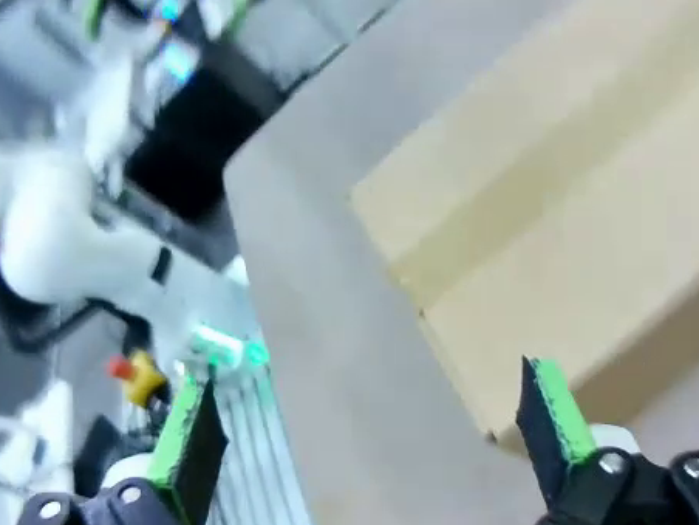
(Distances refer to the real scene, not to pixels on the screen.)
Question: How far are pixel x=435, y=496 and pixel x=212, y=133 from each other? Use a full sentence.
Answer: A string stretched from pixel x=435, y=496 to pixel x=212, y=133 would measure 1782 millimeters.

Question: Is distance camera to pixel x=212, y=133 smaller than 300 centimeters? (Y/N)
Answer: Y

